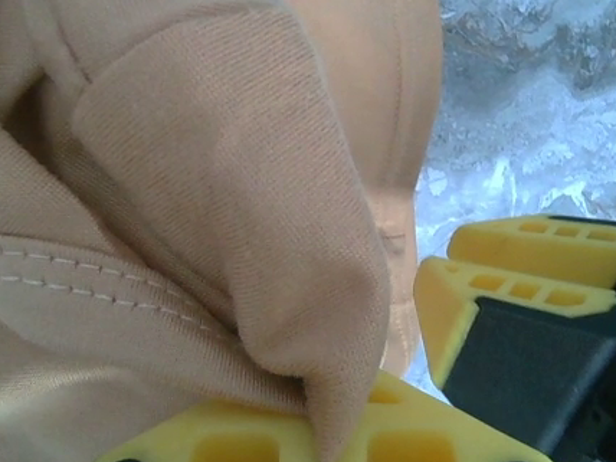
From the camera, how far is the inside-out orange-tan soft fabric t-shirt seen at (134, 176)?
76 millimeters

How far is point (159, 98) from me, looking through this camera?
70 millimeters

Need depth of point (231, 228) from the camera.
72 millimeters

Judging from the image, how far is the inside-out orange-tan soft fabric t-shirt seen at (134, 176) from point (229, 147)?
15 millimeters

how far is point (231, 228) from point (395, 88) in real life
158 millimeters

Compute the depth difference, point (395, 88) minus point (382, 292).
141 millimeters

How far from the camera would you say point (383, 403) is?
79 millimeters

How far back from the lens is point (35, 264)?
80 millimeters

